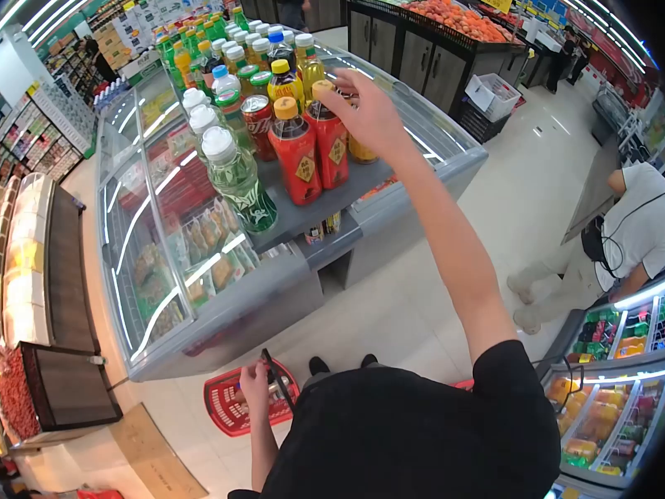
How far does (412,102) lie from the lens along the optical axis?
3.549 ft

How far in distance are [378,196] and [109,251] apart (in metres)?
1.138

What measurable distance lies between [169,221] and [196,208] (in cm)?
20.7

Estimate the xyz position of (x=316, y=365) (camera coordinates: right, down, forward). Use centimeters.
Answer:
(-8.0, 66.2, 135.0)

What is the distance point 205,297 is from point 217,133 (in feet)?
2.380

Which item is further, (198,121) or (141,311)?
(141,311)

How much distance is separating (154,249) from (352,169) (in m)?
0.954

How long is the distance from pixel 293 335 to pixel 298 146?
123.9cm

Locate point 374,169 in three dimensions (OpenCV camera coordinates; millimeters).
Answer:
(87, -163, 504)

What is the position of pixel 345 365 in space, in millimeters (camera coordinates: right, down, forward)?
(84, 660, 1352)

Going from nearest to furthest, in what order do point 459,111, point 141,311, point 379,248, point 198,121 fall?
point 198,121 → point 141,311 → point 379,248 → point 459,111

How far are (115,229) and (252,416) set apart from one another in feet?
3.735

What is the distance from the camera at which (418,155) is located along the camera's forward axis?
0.275 m

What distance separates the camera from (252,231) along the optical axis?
1.470 ft

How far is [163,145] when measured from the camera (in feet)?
4.366

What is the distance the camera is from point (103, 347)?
1.325 meters

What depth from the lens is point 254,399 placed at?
46.4cm

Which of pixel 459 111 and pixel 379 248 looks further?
pixel 459 111

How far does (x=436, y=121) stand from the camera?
1061 millimetres

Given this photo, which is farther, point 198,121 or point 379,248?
point 379,248

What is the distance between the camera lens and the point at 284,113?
29.5cm

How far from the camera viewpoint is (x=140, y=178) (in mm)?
1096

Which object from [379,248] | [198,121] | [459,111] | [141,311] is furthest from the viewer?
[459,111]
